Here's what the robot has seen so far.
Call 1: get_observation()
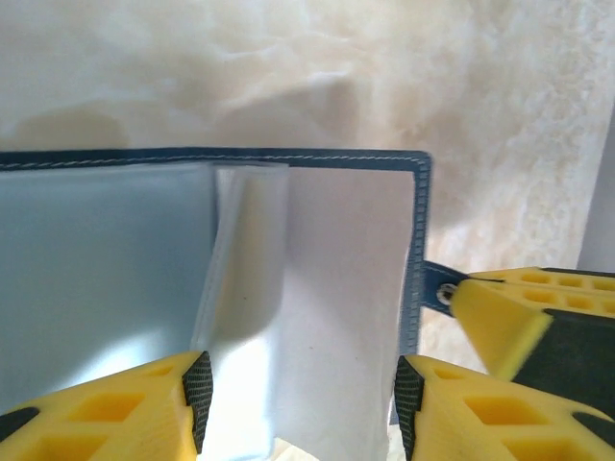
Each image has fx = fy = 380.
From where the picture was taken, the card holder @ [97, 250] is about 104 mm away.
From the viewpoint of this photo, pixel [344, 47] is 150 mm away.
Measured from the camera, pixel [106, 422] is 60 mm away.
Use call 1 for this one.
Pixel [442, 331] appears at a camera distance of 269 mm.
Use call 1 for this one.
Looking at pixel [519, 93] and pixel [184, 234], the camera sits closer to pixel [184, 234].
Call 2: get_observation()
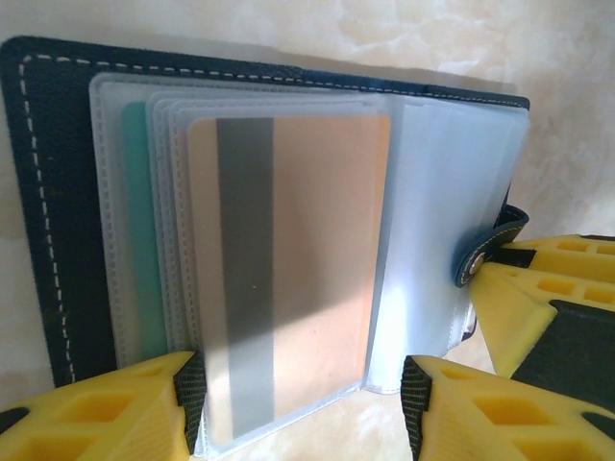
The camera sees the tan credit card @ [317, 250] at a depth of 99 mm.
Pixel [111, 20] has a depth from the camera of 72 mm.
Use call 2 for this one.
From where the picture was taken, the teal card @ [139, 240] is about 80 mm away.
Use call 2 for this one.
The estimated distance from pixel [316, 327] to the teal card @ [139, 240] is 54 mm.
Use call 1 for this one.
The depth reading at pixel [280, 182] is 125 mm.
